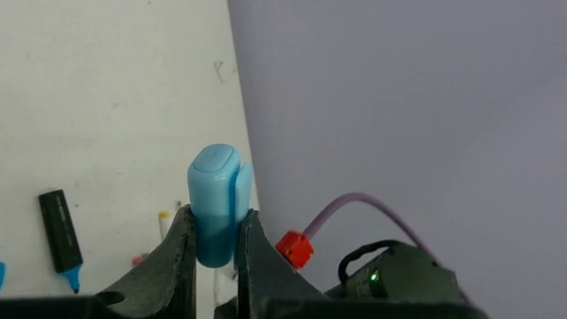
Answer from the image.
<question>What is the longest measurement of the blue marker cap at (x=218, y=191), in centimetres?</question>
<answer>The actual length of the blue marker cap at (x=218, y=191) is close to 4.4cm.</answer>
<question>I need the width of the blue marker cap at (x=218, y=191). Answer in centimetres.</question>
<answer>To fit around the blue marker cap at (x=218, y=191), the fingers should spread 2.1cm.</answer>
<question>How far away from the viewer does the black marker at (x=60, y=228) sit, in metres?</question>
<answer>The black marker at (x=60, y=228) sits 0.358m from the camera.</answer>
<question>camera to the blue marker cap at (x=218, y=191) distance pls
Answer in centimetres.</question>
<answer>Along the camera's viewing axis, the blue marker cap at (x=218, y=191) is 12.8cm out.</answer>
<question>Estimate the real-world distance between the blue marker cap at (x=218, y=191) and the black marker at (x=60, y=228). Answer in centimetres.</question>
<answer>The blue marker cap at (x=218, y=191) and the black marker at (x=60, y=228) sit about 28.8cm from each other.</answer>
